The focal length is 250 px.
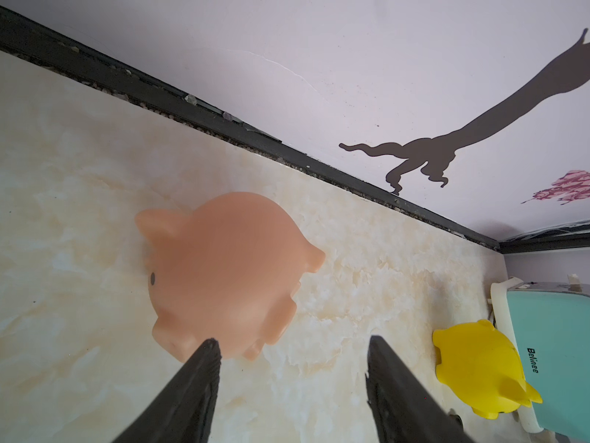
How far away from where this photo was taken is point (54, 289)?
16.9 cm

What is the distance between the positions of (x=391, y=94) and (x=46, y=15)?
321 mm

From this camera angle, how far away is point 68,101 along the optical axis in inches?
7.54

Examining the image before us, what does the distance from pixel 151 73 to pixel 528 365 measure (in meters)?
0.806

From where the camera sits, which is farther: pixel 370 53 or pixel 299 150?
pixel 299 150

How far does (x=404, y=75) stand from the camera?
0.823 ft

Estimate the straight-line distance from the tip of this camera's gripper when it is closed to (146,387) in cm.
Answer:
16.2

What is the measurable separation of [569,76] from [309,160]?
0.285 m

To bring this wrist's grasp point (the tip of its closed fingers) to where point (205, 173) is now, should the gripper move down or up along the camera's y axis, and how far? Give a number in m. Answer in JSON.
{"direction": "up", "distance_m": 0.093}

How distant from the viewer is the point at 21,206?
0.546ft

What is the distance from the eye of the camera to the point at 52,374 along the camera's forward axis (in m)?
0.163

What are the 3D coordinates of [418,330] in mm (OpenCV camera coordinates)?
(201, 164, 412)

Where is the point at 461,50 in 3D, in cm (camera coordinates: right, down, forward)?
(15.4, -14.8, 22.5)

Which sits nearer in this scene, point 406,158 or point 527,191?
point 406,158

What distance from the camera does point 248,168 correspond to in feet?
0.912

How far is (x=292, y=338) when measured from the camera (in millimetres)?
273

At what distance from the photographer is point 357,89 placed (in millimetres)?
265

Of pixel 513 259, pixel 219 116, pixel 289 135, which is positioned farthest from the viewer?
pixel 513 259

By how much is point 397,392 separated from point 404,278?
380mm

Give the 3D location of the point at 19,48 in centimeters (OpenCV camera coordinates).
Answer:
(-21.2, -12.5, 18.2)

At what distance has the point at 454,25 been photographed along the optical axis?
0.673ft

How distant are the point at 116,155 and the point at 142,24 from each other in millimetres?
106

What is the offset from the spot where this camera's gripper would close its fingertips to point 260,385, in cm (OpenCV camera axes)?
(-3.2, 10.0, 14.6)

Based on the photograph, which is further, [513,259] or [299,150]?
[513,259]

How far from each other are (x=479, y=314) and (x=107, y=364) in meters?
0.664

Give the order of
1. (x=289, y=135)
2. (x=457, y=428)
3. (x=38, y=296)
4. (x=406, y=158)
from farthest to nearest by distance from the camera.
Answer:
(x=406, y=158), (x=289, y=135), (x=38, y=296), (x=457, y=428)

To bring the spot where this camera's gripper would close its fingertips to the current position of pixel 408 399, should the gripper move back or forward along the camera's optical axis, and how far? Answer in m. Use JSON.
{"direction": "back", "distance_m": 0.030}
